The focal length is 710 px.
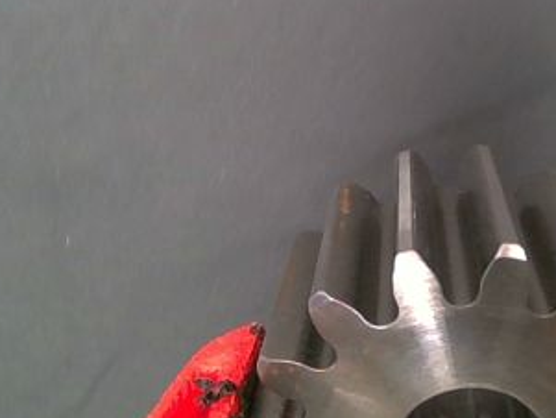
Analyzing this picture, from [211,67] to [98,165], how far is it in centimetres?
4.0

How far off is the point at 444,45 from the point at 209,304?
0.309 ft

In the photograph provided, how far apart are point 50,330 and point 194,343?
0.132 feet

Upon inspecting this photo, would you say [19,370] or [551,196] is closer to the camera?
[551,196]

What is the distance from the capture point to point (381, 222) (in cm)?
9.3

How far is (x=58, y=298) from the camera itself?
0.207 meters

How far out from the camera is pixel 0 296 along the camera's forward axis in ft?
0.687

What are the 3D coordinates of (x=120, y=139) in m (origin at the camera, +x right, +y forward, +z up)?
(-0.038, 0.182, 0.017)

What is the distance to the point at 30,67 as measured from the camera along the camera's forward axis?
0.580 feet

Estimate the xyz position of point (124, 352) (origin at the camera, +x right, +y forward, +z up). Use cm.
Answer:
(-4.2, 21.2, -4.0)

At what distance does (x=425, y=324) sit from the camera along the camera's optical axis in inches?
2.87

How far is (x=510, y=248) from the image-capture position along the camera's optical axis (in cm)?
6.9

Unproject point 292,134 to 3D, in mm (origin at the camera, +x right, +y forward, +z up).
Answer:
(4, 174, 18)

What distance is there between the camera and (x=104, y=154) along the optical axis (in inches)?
7.26

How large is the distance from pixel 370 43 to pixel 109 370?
120mm

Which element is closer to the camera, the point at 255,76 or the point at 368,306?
the point at 368,306

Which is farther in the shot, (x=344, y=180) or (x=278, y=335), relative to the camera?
(x=344, y=180)

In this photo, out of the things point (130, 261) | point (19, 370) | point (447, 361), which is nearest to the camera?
point (447, 361)

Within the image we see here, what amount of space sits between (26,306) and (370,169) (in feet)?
0.338

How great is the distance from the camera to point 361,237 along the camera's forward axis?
0.287 feet

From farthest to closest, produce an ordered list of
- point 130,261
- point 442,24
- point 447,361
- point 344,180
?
point 130,261
point 344,180
point 442,24
point 447,361

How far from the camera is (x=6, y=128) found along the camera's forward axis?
18.5cm
